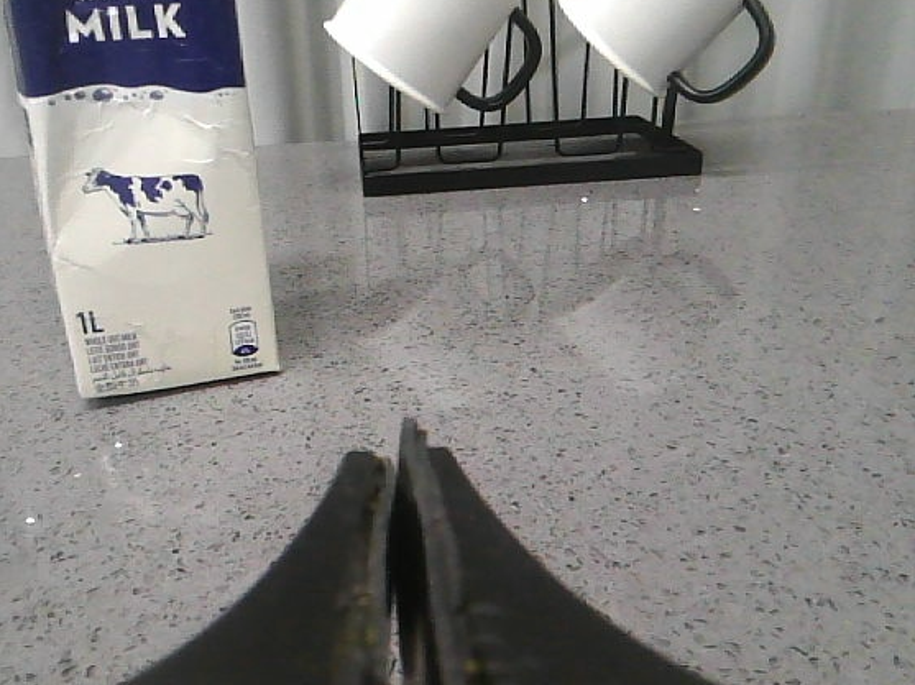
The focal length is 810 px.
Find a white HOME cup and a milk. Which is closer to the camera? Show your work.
White HOME cup: at (648, 15), depth: about 46.9 cm
Milk: at (125, 45), depth: about 25.8 cm
Compare the depths: 25.8 < 46.9
Closer: milk
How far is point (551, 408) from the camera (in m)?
0.289
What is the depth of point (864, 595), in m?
0.203
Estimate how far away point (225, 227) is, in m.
0.287
